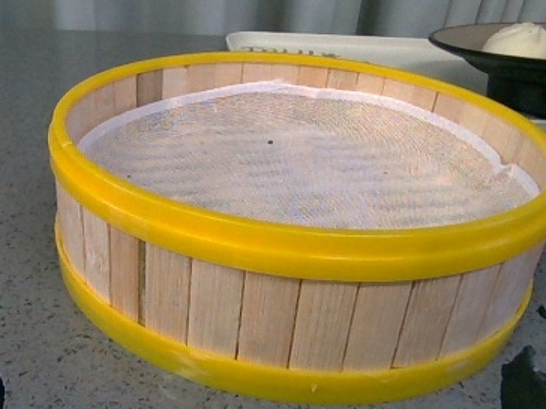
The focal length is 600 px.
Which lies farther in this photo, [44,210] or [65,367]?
[44,210]

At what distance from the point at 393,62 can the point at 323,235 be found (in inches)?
21.93

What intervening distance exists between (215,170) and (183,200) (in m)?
0.04

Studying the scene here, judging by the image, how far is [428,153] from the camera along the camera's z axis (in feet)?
1.12

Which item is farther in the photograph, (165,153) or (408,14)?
(408,14)

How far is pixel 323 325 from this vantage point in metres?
0.19

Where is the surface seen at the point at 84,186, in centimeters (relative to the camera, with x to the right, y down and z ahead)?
(-6.5, -0.6, 20.2)

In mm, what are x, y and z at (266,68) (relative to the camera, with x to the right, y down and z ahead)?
(-5, -81, 367)

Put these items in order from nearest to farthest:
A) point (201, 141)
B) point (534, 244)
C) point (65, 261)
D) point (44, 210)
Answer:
1. point (534, 244)
2. point (65, 261)
3. point (44, 210)
4. point (201, 141)

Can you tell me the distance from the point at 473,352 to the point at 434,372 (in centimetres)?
1.9

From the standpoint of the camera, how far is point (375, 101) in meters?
0.37

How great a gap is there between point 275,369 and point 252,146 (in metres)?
0.17

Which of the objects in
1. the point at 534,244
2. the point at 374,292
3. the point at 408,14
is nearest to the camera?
the point at 374,292

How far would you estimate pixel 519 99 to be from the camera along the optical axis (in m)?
0.51

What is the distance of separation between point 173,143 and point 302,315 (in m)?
0.17

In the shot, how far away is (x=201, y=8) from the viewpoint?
73.1cm

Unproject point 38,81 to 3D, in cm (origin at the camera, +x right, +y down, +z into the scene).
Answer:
(-20.6, -10.9, 51.4)

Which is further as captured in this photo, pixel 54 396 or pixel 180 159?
pixel 180 159

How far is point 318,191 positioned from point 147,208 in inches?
4.80

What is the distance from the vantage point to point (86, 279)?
0.22m

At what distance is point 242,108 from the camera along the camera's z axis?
0.36 metres

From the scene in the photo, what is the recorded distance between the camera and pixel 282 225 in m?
0.18

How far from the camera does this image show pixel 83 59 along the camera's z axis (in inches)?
23.80
